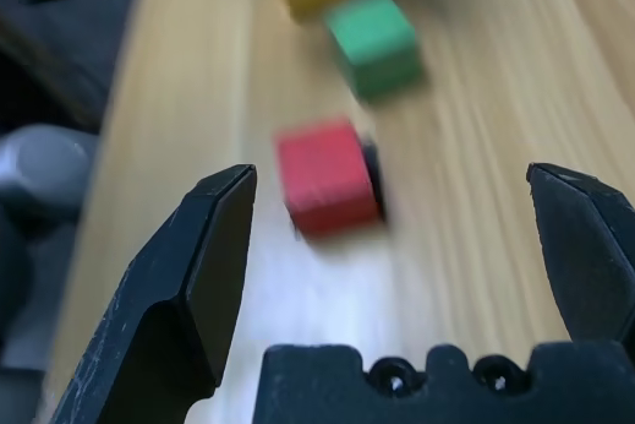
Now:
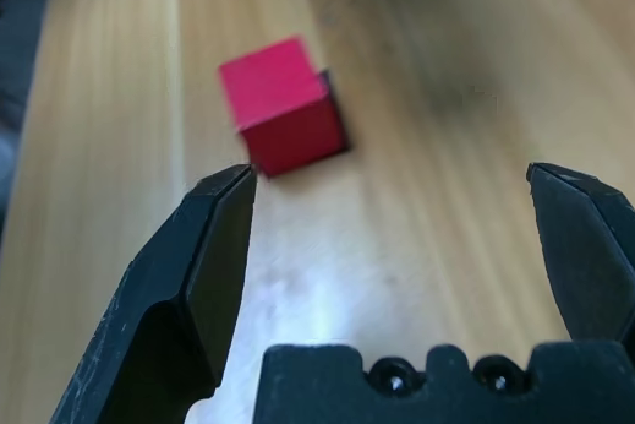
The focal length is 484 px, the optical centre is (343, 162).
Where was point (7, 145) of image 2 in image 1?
[83, 147]
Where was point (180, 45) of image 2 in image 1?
[244, 94]
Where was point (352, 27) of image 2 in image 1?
[404, 97]
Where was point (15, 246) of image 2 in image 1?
[85, 269]
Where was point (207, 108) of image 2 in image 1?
[261, 161]
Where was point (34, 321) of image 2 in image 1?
hidden
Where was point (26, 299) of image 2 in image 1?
[91, 320]
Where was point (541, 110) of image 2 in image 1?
hidden
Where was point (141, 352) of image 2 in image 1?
on the gripper
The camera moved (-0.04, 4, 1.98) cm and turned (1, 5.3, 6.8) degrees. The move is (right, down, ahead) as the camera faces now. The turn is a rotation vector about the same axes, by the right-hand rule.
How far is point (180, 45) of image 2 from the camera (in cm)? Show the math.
Match in image 1: (244, 94)
Lens distortion: small
Corrected for the turn = (244, 94) rotated by (-1, -5.3, -6.8) degrees = (190, 116)
Shift in y = 116 - 45 = 71 px
Pixels from centre = 116 - 162 = -46 px
Depth = (focal length * move down - pixels from centre * move ahead) / shift = (484 * 4 - (-46) * 1.98) / 71 = (1936 - (-91.08)) / 71 = 2027.08 / 71 = 28.6 cm
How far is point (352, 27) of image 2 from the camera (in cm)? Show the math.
Match in image 1: (404, 97)
Lens distortion: small
Corrected for the turn = (404, 97) rotated by (-1, -5.3, -6.8) degrees = (351, 102)
Shift in y = 102 - 27 = 75 px
Pixels from centre = 102 - 162 = -60 px
Depth = (focal length * move down - pixels from centre * move ahead) / shift = (484 * 4 - (-60) * 1.98) / 75 = (1936 - (-118.8)) / 75 = 2054.8 / 75 = 27.4 cm
